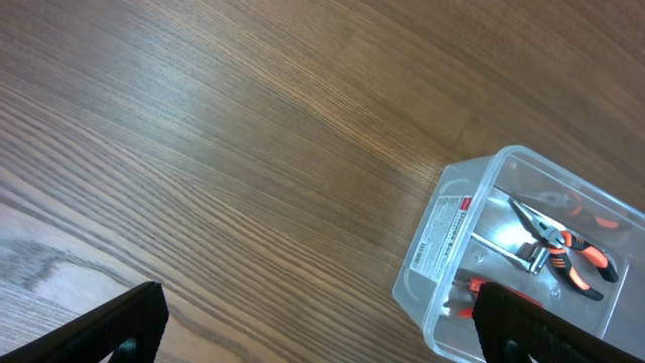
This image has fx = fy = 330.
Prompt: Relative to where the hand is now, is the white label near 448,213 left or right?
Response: right

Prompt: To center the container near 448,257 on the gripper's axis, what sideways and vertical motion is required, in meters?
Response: right by 0.103, down by 0.099

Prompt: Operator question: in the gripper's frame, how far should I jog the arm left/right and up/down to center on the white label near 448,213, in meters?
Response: right by 0.116, down by 0.085

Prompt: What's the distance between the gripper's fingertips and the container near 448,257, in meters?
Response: 0.201

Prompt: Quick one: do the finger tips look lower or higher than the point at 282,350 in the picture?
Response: higher

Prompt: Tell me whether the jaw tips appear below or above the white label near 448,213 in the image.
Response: below

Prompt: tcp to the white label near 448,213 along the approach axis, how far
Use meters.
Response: 0.187

